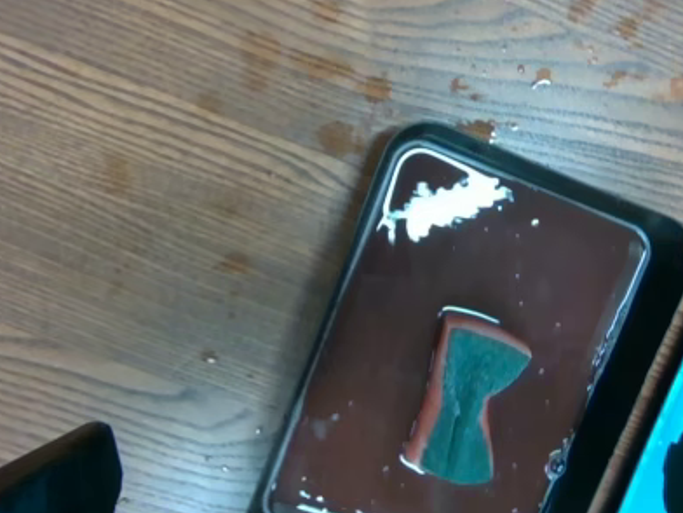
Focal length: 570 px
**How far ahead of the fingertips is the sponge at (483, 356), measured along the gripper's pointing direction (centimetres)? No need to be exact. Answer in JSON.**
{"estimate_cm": 20}

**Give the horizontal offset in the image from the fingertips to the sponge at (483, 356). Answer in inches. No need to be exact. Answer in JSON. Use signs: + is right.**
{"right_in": 2}

